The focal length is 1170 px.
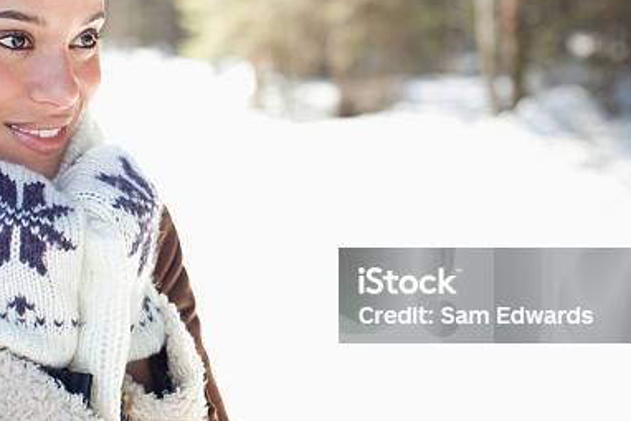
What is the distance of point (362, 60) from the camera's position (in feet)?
42.7

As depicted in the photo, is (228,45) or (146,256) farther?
(228,45)

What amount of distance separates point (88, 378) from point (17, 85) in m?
0.31

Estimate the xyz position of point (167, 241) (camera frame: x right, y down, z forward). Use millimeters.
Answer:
(-190, 40, 1499)

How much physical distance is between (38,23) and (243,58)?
1233cm

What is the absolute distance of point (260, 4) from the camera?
12.9m

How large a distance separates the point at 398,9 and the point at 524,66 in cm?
165

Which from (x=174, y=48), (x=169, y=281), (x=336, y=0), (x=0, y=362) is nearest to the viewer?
(x=0, y=362)

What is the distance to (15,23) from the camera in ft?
3.77

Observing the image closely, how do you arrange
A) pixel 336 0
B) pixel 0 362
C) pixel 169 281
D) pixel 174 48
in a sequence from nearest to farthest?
pixel 0 362
pixel 169 281
pixel 336 0
pixel 174 48

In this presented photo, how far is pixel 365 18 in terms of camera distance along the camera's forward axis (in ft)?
41.5

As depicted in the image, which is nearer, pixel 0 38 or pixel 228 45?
pixel 0 38

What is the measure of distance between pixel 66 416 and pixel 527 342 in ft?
8.77

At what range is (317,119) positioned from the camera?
1271cm

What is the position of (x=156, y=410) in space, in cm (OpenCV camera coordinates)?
(-18, 22, 130)

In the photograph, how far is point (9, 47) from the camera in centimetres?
116

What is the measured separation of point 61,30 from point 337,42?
11.7 metres

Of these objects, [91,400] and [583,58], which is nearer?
[91,400]

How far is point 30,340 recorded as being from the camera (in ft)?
3.67

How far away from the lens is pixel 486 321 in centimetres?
360

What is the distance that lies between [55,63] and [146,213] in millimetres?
188

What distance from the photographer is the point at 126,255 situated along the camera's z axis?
1.20 m

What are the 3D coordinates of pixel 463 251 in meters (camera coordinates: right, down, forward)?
(0.50, 0.14, 3.99)
